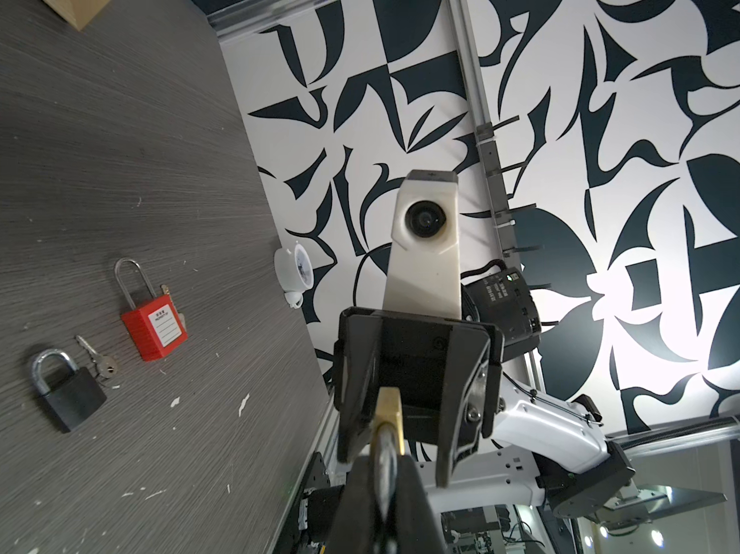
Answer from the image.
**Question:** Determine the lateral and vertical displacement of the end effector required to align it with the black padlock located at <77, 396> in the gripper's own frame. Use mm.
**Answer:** Move 206 mm left and 79 mm down.

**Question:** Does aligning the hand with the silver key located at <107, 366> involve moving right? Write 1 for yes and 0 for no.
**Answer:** 0

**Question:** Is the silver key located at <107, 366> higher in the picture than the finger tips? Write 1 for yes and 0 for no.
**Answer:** 1.

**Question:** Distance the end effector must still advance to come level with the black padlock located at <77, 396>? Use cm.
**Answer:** Around 11.4 cm to go.

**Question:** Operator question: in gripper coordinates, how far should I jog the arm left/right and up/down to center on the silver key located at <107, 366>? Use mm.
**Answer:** Go 214 mm left and 85 mm down.

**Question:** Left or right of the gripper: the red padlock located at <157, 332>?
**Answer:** My answer: left.

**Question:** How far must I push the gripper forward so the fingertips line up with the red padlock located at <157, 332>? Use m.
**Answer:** Roughly 0.189 m.

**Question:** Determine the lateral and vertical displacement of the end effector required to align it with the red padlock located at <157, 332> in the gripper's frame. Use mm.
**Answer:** Move 195 mm left and 80 mm down.

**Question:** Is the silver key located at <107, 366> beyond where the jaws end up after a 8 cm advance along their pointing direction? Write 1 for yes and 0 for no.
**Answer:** 1

